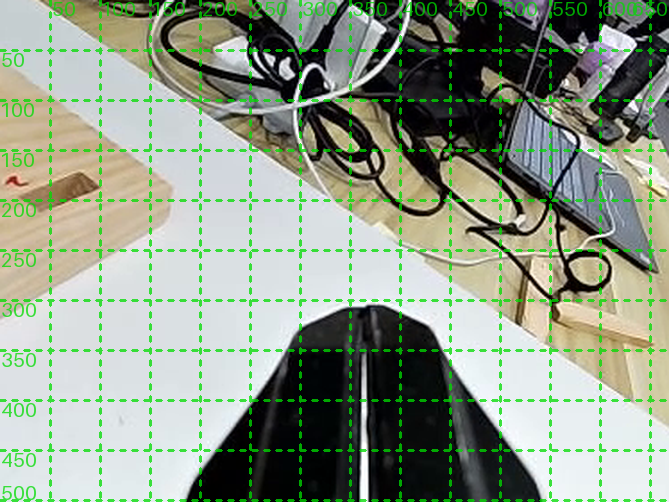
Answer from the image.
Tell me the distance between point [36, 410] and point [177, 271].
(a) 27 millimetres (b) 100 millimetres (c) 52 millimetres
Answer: b
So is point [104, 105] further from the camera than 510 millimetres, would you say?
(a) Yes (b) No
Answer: b
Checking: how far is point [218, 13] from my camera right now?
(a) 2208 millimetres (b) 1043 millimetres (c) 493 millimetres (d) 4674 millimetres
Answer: c
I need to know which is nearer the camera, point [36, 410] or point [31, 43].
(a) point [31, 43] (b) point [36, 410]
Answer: b
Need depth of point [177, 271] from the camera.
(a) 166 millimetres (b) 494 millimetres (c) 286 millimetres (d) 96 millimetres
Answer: c
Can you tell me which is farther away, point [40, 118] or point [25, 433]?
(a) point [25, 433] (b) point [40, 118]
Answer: b
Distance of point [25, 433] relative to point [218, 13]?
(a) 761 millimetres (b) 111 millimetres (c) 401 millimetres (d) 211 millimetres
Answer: c
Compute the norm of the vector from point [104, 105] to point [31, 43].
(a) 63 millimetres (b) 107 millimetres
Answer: a
